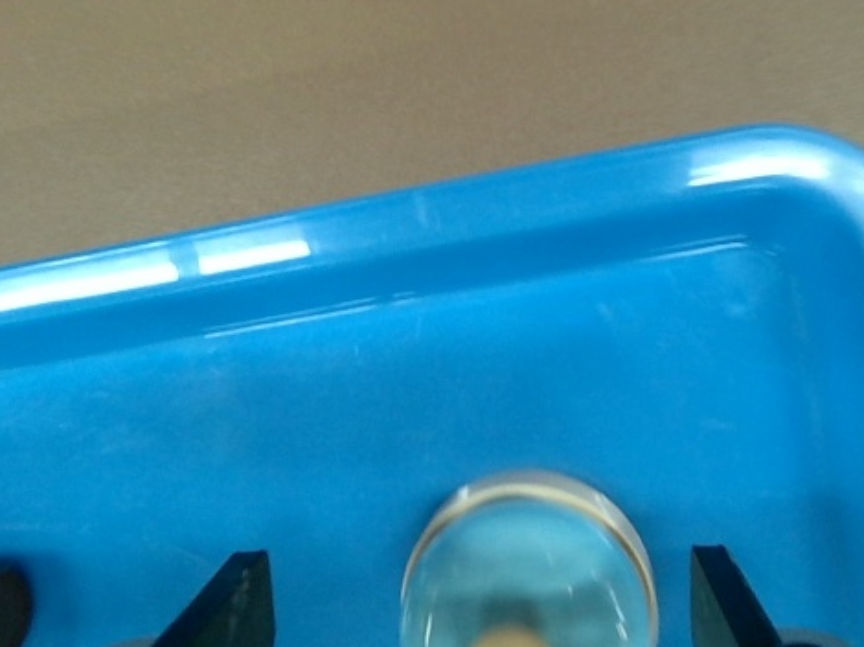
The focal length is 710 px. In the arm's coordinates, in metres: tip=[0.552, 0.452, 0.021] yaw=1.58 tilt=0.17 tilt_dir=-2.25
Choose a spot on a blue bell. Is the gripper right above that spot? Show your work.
Blue bell: at (528, 605)
Going straight down, the gripper lands at: (481, 561)
Error right in the picture: about 0.012 m
Error up in the picture: about -0.005 m
Picture right, in the arm's axes = (cos(yaw), sin(yaw)) = (cos(1.58), sin(1.58)) = (-0.009, 1.000)
Picture up, in the arm's axes = (-sin(yaw), cos(yaw)) = (-1.000, -0.009)
Move = error right * picture right + error up * picture up = 0.012 * (-0.009, 1.000) + (-0.005) * (-1.000, -0.009) = (0.005, 0.012) m
Target = tip + move = (0.552, 0.452) + (0.005, 0.012) = (0.557, 0.464) m
Length of the move = sqrt(0.005^2 + 0.012^2) = 0.013 m
Lined up (within 0.02 m)? 0.013 < 0.02, so yes
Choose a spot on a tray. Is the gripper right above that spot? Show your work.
Tray: at (488, 227)
Going straight down, the gripper lands at: (481, 561)
Error right in the picture: about 0.004 m
Error up in the picture: about 0.076 m
Picture right, in the arm's axes = (cos(yaw), sin(yaw)) = (cos(1.58), sin(1.58)) = (-0.009, 1.000)
Picture up, in the arm's axes = (-sin(yaw), cos(yaw)) = (-1.000, -0.009)
Move = error right * picture right + error up * picture up = 0.004 * (-0.009, 1.000) + 0.076 * (-1.000, -0.009) = (-0.076, 0.003) m
Target = tip + move = (0.552, 0.452) + (-0.076, 0.003) = (0.476, 0.455) m
Length of the move = sqrt((-0.076)^2 + 0.003^2) = 0.076 m
Lined up (within 0.02 m)? 0.076 >= 0.02, so no
